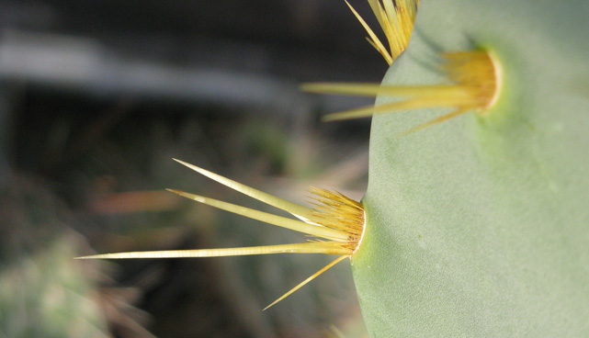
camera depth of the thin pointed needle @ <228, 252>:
9.1 centimetres
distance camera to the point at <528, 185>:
7.7 centimetres
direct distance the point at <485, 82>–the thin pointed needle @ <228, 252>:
3.4 centimetres
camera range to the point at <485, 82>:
7.5 centimetres
